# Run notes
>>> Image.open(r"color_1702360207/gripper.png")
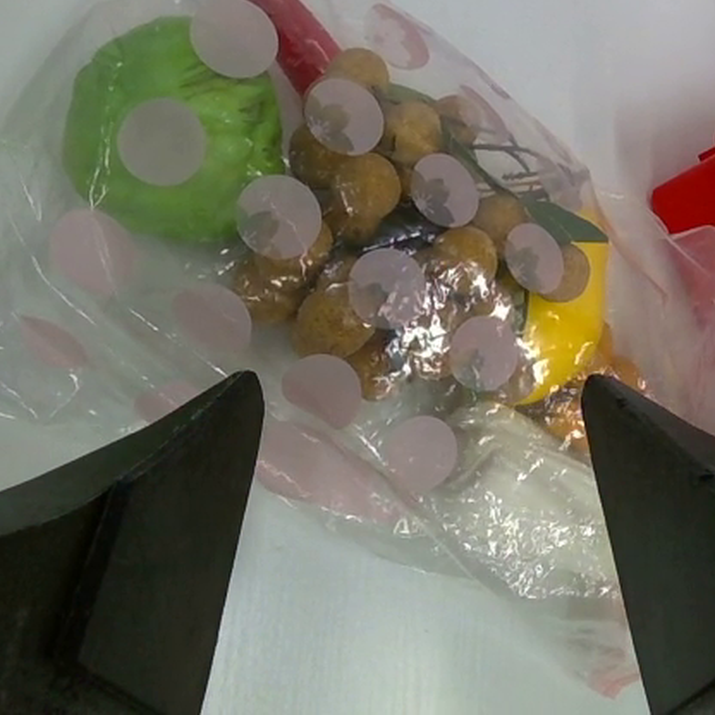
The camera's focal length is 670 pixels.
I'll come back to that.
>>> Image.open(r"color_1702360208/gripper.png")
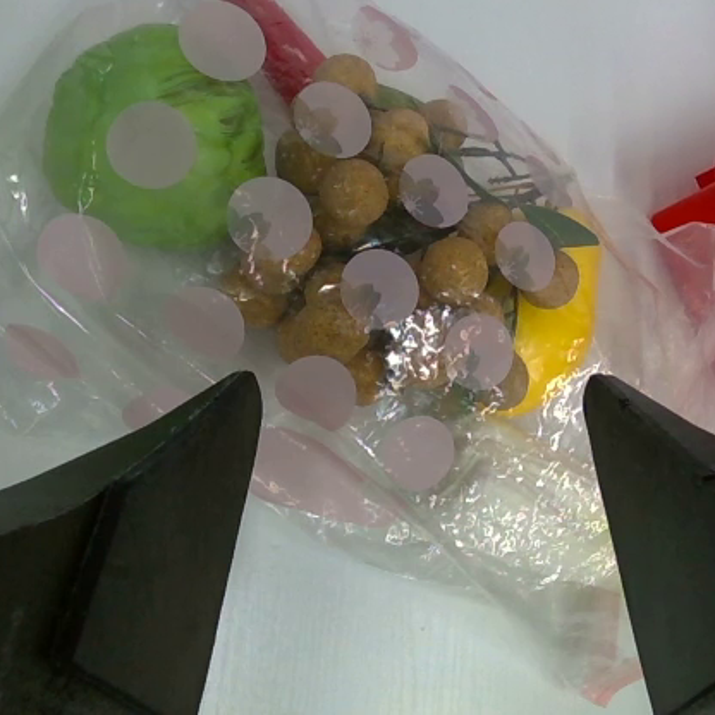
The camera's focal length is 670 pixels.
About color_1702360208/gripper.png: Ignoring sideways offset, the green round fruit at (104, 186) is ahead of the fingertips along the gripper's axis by 7.6 cm.
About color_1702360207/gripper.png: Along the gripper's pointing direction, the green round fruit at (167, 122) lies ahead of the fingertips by 9.0 cm.
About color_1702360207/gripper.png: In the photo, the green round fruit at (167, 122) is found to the left of the gripper.
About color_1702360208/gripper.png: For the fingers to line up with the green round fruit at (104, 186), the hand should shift 9.9 cm left.
